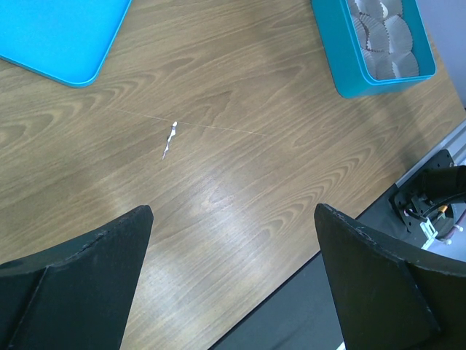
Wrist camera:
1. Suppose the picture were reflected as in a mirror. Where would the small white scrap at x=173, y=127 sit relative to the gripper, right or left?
right
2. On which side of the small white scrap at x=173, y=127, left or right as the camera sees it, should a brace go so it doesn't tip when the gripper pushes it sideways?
left
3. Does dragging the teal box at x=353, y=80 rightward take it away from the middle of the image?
yes
